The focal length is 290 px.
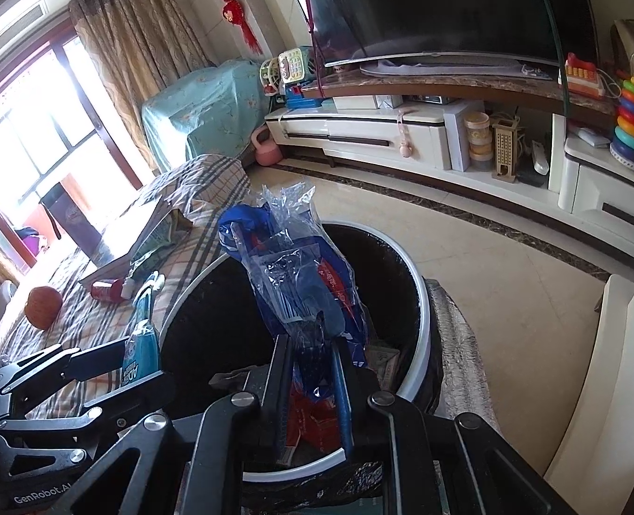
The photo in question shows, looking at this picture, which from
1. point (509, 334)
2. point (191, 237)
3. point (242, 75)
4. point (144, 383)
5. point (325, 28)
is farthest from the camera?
point (242, 75)

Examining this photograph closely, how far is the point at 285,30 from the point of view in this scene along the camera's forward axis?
142.6 cm

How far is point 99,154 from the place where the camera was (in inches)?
108.79

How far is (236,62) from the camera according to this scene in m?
1.703

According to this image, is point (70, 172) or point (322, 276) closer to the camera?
point (322, 276)

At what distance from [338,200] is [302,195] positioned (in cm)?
113.5

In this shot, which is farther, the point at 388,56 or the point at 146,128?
the point at 146,128

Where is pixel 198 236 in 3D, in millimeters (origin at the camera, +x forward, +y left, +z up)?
(364, 159, 29)

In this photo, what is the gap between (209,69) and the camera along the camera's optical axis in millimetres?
1860

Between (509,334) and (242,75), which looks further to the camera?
(242,75)

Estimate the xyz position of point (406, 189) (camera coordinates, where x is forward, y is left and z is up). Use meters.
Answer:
(1.120, -0.366, 0.279)

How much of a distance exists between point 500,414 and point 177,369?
2.001 feet

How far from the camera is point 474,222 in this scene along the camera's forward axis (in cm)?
86.6

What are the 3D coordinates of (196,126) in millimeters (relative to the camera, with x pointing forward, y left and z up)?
(1509, 722, 802)

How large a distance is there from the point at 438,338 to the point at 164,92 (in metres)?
2.524

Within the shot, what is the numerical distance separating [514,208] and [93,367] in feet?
3.539

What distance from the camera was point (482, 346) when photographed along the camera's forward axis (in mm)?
583

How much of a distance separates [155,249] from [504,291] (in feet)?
2.603

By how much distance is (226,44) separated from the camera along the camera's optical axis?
6.194 ft

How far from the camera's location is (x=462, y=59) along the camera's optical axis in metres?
0.745

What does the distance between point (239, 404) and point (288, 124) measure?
1.616 metres

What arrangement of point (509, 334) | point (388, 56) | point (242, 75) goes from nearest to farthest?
point (509, 334), point (388, 56), point (242, 75)

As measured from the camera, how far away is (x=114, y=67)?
1542 millimetres
